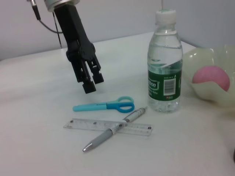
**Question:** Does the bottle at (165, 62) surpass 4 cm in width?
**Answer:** yes

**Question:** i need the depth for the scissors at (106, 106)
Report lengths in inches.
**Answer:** roughly 17.5 in

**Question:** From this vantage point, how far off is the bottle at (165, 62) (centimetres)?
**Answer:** roughly 36.7 cm

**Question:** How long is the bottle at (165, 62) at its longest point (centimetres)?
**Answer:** roughly 18.0 cm

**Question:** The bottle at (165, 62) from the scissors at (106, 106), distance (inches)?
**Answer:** roughly 5.9 in

